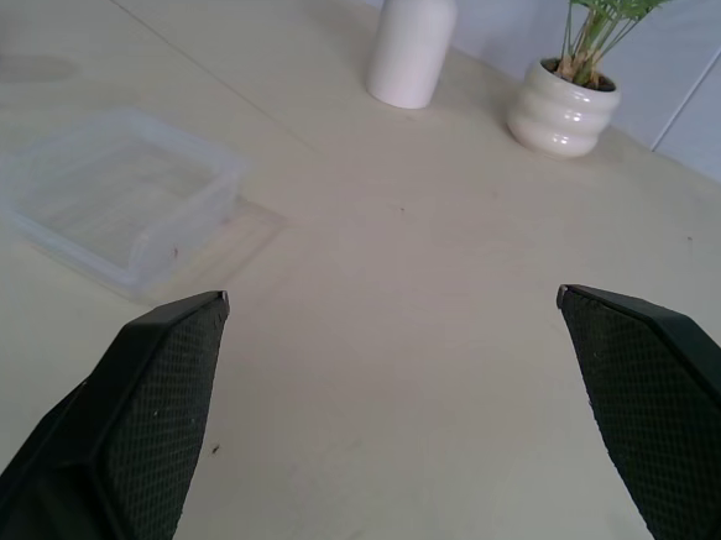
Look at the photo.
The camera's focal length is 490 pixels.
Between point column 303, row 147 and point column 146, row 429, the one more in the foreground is point column 146, row 429.
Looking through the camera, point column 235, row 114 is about 17.4 in away.
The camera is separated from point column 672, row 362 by 2.7 in.
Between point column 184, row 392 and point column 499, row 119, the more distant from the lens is point column 499, row 119.
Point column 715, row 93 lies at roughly 22.9 in from the camera.
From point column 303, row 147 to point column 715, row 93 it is 20.1 in.
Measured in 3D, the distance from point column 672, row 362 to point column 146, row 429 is 2.9 in.
